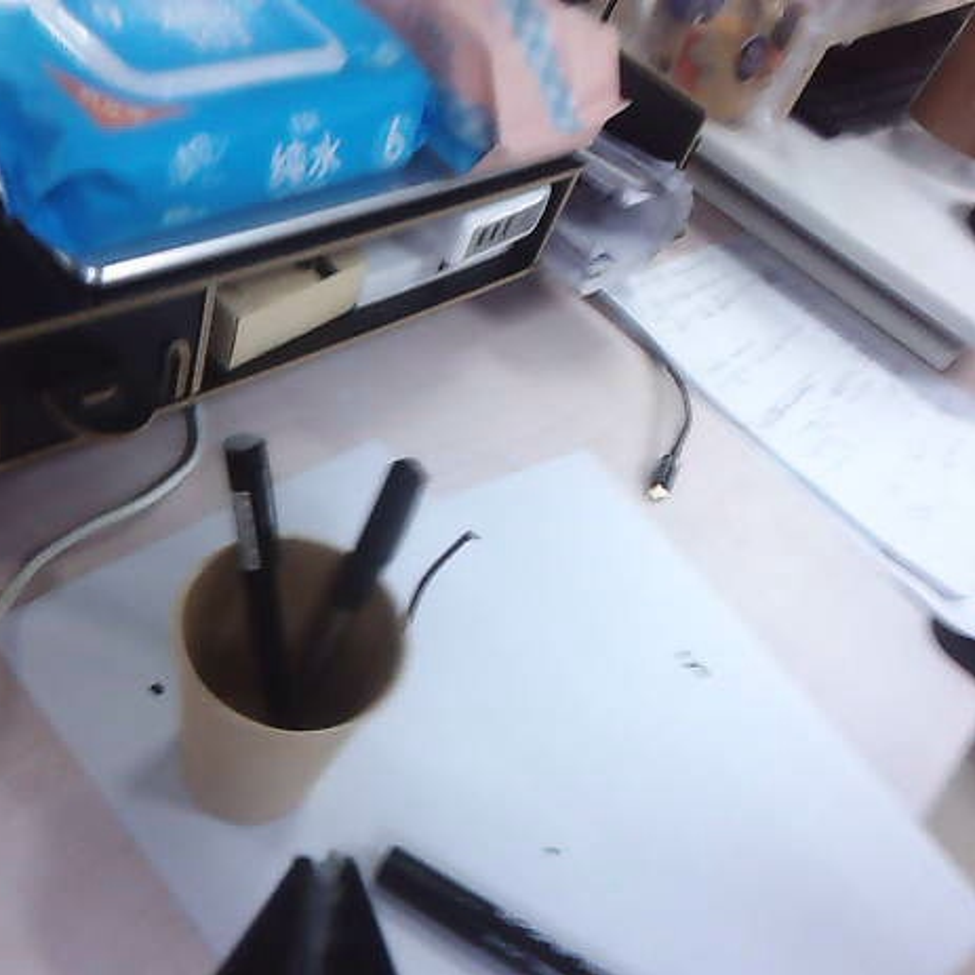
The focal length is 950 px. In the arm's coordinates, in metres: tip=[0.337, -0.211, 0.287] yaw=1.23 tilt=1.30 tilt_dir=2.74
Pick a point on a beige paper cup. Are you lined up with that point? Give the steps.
Beige paper cup: pixel (247, 769)
Going straight down, the gripper lands: below the image
Gap right in the image ≈ -0.004 m
Gap up in the image ≈ 0.119 m
Image right, in the arm's axes = (cos(yaw), sin(yaw)) = (cos(1.23), sin(1.23)) = (0.334, 0.942)
Image up, in the arm's axes = (-sin(yaw), cos(yaw)) = (-0.942, 0.334)
Move = gap right · image right + gap up · image up = -0.004 · (0.334, 0.942) + 0.119 · (-0.942, 0.334) = (-0.113, 0.036) m
Target = tip + move = (0.337, -0.211) + (-0.113, 0.036) = (0.224, -0.175) m
Length of the move = √((-0.113)² + 0.036²) = 0.119 m
Lined up (within 0.02 m)? 0.119 ≥ 0.02, so no
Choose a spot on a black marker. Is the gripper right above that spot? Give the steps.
Black marker: pixel (443, 900)
Going straight down, the gripper lands: below the image
Gap right in the image ≈ 0.074 m
Gap up in the image ≈ 0.106 m
Image right, in the arm's axes = (cos(yaw), sin(yaw)) = (cos(1.23), sin(1.23)) = (0.334, 0.942)
Image up, in the arm's axes = (-sin(yaw), cos(yaw)) = (-0.942, 0.334)
Move = gap right · image right + gap up · image up = 0.074 · (0.334, 0.942) + 0.106 · (-0.942, 0.334) = (-0.075, 0.105) m
Target = tip + move = (0.337, -0.211) + (-0.075, 0.105) = (0.262, -0.106) m
Length of the move = √((-0.075)² + 0.105²) = 0.129 m
Lined up (within 0.02 m)? 0.129 ≥ 0.02, so no
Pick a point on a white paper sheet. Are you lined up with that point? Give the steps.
White paper sheet: pixel (588, 746)
Going straight down, the gripper lands: below the image
Gap right in the image ≈ 0.142 m
Gap up in the image ≈ 0.185 m
Image right, in the arm's axes = (cos(yaw), sin(yaw)) = (cos(1.23), sin(1.23)) = (0.334, 0.942)
Image up, in the arm's axes = (-sin(yaw), cos(yaw)) = (-0.942, 0.334)
Move = gap right · image right + gap up · image up = 0.142 · (0.334, 0.942) + 0.185 · (-0.942, 0.334) = (-0.127, 0.196) m
Target = tip + move = (0.337, -0.211) + (-0.127, 0.196) = (0.210, -0.015) m
Length of the move = √((-0.127)² + 0.196²) = 0.234 m
Lined up (within 0.02 m)? 0.234 ≥ 0.02, so no
